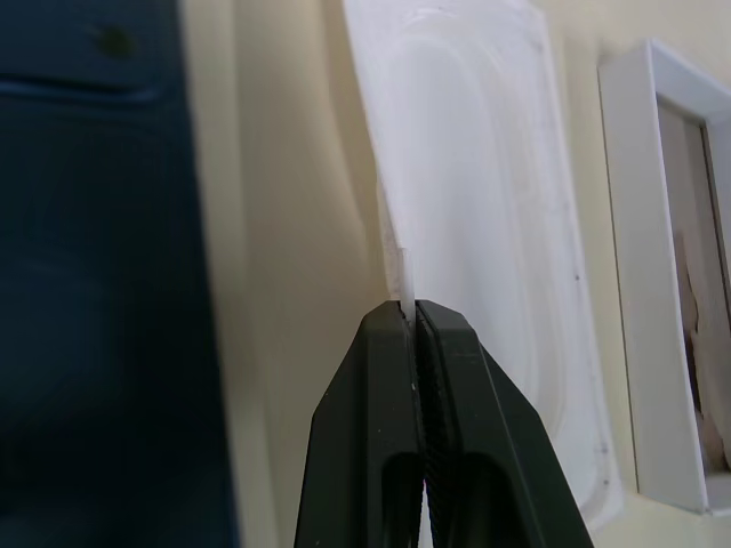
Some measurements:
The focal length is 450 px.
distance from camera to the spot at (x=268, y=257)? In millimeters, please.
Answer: around 108 mm
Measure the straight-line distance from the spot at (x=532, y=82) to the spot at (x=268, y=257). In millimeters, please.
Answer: around 124 mm
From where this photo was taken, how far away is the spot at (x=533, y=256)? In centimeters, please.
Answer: around 16 cm
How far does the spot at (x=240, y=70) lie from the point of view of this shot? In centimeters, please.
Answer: around 11 cm
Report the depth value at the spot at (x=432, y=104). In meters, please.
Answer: around 0.14 m
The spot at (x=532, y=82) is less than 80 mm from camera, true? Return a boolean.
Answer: false
